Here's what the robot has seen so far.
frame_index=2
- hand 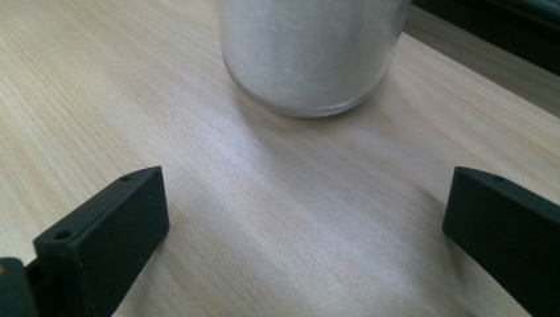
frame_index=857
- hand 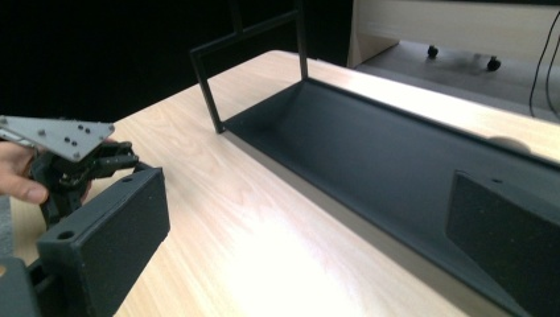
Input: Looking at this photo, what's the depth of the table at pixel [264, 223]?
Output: About 11.8 inches
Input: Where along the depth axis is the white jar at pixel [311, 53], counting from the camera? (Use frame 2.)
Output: About 4.4 inches
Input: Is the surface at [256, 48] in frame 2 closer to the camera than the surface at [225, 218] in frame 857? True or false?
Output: True
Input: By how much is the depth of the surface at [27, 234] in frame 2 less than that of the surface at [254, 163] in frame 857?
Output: 10.2 inches
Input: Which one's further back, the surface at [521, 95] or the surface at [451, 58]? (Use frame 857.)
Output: The surface at [451, 58]
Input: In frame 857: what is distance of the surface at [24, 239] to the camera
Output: About 14.1 inches
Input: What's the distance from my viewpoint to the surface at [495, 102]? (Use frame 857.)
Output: About 63.0 inches
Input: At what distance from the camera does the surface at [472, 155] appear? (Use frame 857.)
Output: About 13.1 inches
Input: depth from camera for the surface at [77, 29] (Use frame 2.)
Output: About 7.2 inches
